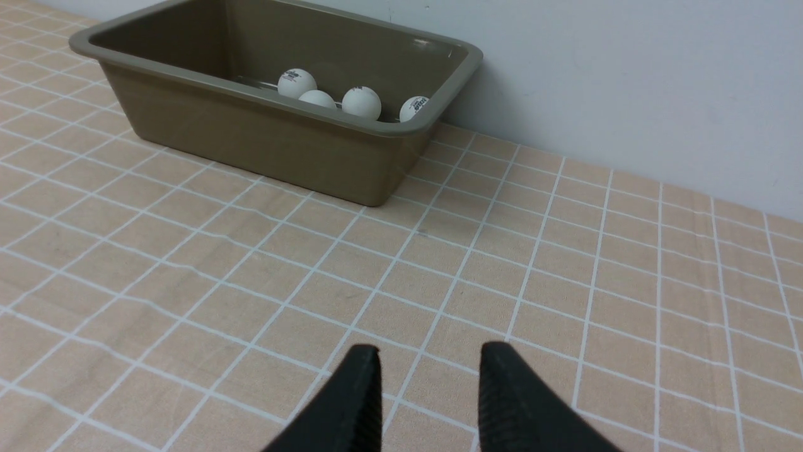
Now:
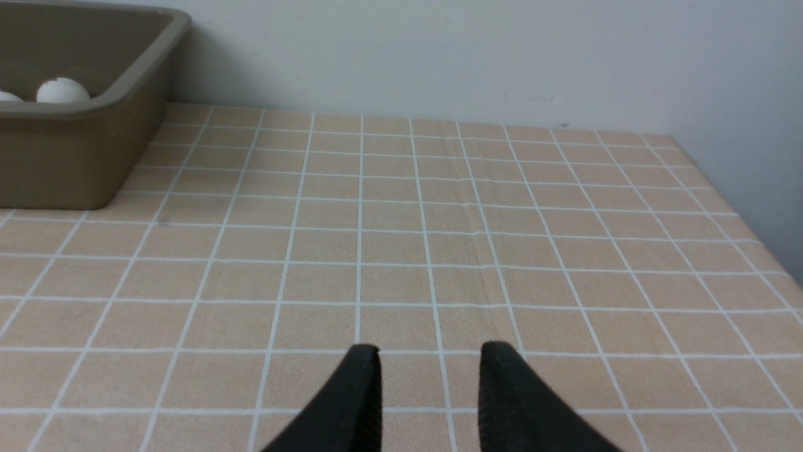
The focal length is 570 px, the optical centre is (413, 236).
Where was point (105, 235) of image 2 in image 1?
[376, 232]
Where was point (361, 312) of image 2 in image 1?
[582, 371]
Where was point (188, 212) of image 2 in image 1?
[442, 229]
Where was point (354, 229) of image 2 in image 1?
[587, 284]
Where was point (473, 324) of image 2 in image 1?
[695, 420]
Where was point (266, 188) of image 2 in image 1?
[511, 223]
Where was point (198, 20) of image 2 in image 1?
[487, 56]
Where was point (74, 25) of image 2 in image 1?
[386, 44]
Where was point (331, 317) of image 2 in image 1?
[554, 366]
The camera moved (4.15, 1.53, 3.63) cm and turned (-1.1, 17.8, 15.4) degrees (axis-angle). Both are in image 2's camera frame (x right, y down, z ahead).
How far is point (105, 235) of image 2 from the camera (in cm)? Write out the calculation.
Match in image 1: (376, 232)
Lens distortion: small
Corrected for the turn = (376, 232) rotated by (1.1, -17.8, -15.4) degrees = (189, 256)
Shift in x = 189 − 105 = 84 px
Pixels from centre = 189 − 413 = -224 px
Depth = (focal length × move right − pixels from centre × move ahead) / shift = (570 × 4.15 − (-224) × 3.63) / 84 = (2365.5 − (-813.12)) / 84 = 3178.62 / 84 = 37.8 cm
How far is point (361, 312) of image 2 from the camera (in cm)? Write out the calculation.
Match in image 1: (582, 371)
Lens distortion: small
Corrected for the turn = (582, 371) rotated by (1.1, -17.8, -15.4) degrees = (428, 329)
Shift in x = 428 − 361 = 67 px
Pixels from centre = 428 − 413 = 15 px
Depth = (focal length × move right − pixels from centre × move ahead) / shift = (570 × 4.15 − 15 × 3.63) / 67 = (2365.5 − 54.45) / 67 = 2311.05 / 67 = 34.5 cm
